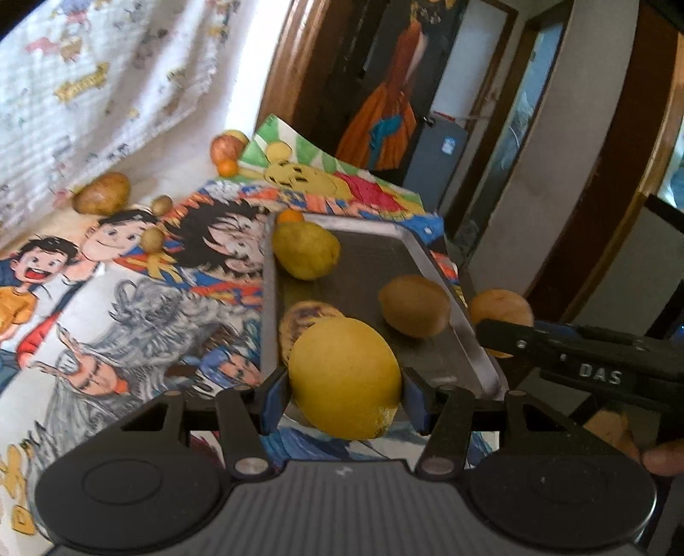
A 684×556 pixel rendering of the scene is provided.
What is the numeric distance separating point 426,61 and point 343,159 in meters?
0.615

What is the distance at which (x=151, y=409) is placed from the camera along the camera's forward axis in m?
0.077

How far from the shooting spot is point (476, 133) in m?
2.075

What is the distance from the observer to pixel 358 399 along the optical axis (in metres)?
0.126

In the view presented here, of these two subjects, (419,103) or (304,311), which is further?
(419,103)

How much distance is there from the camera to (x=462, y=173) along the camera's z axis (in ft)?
7.410

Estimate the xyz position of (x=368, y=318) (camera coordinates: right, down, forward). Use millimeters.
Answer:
(21, 20, 286)

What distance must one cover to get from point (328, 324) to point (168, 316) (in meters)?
0.147

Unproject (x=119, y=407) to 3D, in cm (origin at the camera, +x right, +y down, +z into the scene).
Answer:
(-13.4, 6.6, 14.5)

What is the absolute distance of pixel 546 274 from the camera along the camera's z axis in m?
0.880

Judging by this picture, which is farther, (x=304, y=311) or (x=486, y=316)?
(x=304, y=311)

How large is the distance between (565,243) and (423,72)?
34.69 inches

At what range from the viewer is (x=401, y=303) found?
10.38 inches

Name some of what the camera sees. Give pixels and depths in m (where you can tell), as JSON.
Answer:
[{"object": "apple", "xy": [224, 149], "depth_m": 0.491}, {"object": "yellow pear-like fruit", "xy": [306, 249], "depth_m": 0.284}, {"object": "speckled yellow fruit", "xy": [305, 318]}, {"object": "yellow lemon", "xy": [346, 378], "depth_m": 0.127}, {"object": "metal tray", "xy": [466, 338], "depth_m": 0.291}, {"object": "brown fruit", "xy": [414, 305], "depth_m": 0.265}]

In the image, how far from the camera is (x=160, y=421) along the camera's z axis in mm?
76

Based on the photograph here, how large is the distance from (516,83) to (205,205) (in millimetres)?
2450

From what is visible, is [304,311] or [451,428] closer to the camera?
[451,428]

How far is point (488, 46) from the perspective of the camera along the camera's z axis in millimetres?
1666
